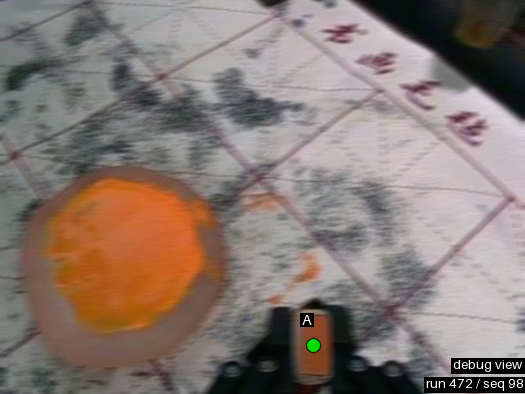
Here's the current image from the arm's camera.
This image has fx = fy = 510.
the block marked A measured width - 1 centimetre
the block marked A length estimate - 2 centimetres
